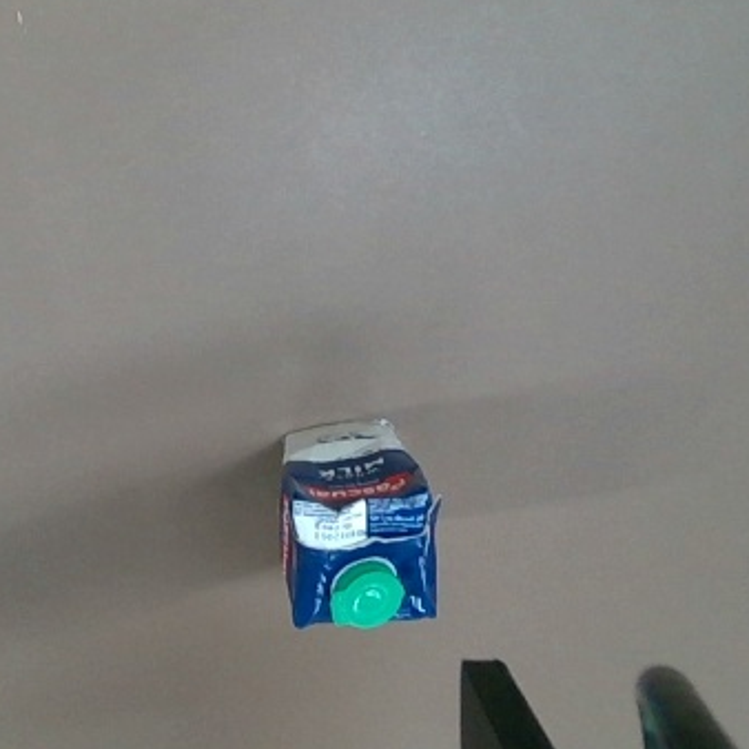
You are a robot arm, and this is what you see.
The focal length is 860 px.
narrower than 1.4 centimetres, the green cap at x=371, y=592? no
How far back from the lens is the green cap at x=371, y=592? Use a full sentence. Looking through the camera, the green cap at x=371, y=592 is about 39.6 centimetres away.
